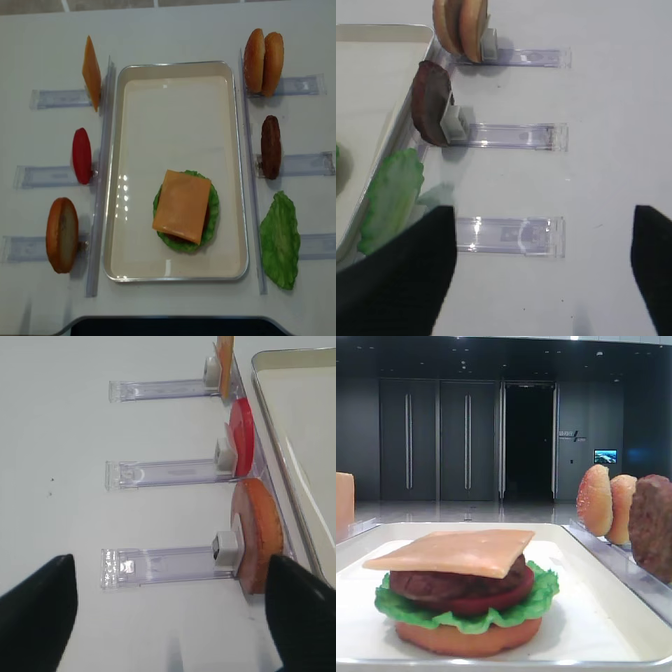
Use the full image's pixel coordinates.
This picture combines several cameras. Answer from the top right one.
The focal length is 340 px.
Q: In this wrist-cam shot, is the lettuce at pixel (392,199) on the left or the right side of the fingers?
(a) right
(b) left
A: (b) left
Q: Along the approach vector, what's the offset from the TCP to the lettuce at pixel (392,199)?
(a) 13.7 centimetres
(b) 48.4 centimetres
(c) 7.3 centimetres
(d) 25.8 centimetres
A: (a) 13.7 centimetres
